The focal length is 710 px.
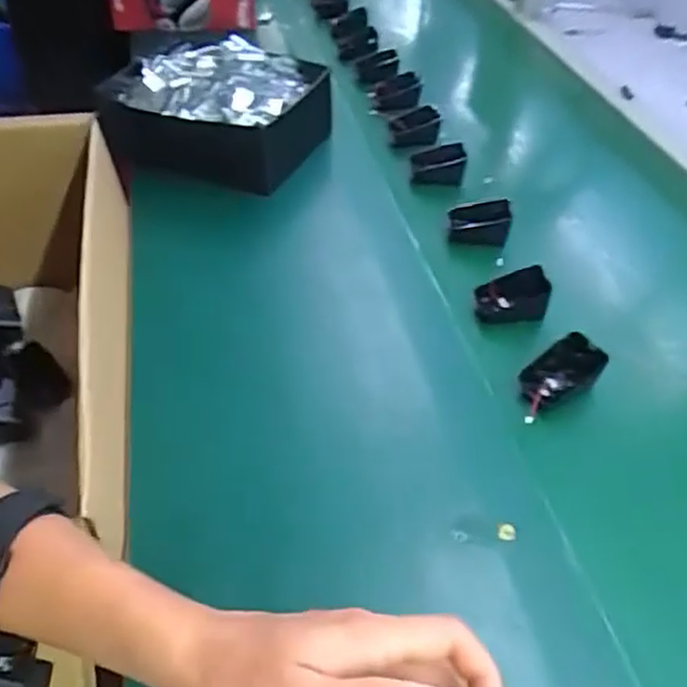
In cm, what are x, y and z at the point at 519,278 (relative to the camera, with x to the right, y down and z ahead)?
(17.1, -6.3, 68.4)

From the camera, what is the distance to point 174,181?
2.748 ft

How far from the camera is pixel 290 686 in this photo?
0.281 meters

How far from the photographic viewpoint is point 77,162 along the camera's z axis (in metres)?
0.751

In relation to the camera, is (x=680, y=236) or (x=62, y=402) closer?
(x=62, y=402)

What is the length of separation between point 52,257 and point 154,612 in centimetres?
61.9

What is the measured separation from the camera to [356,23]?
1182 millimetres

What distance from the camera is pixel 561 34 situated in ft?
4.161

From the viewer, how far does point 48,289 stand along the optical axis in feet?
2.839

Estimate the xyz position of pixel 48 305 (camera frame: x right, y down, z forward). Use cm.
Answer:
(-36.5, -4.7, 87.6)

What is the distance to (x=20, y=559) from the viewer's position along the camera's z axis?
33.2cm

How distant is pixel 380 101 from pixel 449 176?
0.219 meters

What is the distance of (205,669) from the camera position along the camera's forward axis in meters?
0.298

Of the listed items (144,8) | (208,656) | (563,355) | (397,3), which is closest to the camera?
(208,656)

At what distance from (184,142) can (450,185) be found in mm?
316

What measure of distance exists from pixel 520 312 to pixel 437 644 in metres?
0.415

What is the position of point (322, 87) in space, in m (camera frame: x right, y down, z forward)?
(-0.025, -0.305, 0.840)

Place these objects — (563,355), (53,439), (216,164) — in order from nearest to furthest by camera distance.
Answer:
(563,355) < (53,439) < (216,164)

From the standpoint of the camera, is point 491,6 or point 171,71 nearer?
point 171,71

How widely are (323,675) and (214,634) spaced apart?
0.179 feet

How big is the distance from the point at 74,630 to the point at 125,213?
0.531 metres

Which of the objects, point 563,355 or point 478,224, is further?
point 478,224

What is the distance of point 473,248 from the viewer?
2.467 feet
